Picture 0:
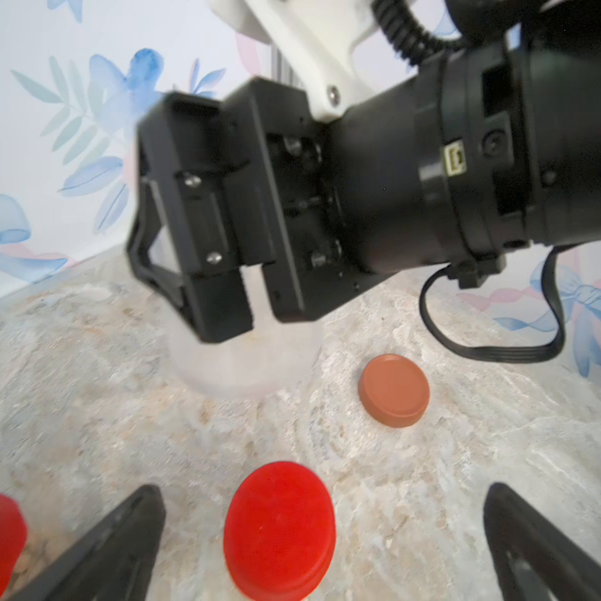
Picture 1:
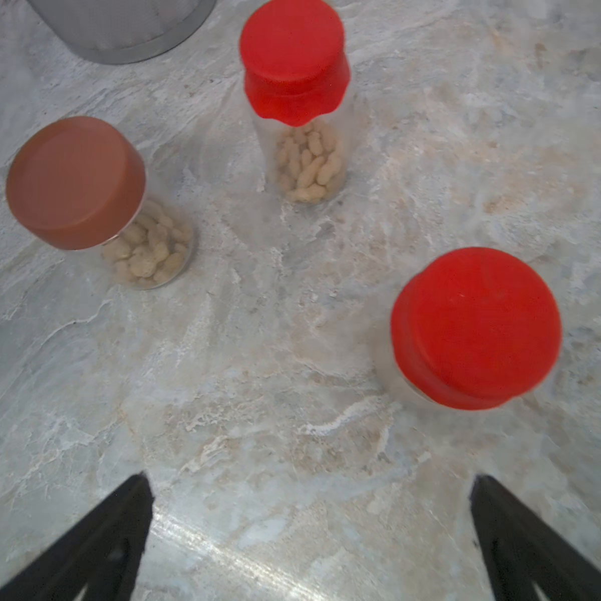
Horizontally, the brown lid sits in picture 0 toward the right.
